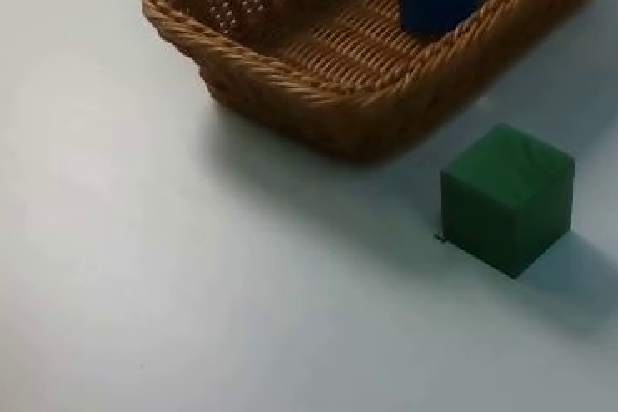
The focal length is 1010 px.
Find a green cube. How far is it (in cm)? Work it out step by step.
Position in the image: (508, 184)
Opposite edges: (475, 254), (539, 141)
Span in the image = √((539 − 475)² + (254 − 141)²) = 130 px
True span ≈ 6.7 cm
Depth = focal length × true span / span in the image = 1010 × 6.7 / 130 = 52.1 cm
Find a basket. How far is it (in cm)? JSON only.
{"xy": [284, 12], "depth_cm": 68.7}
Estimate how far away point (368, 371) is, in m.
0.50
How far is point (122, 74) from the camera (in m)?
0.68
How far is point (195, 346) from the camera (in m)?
0.52
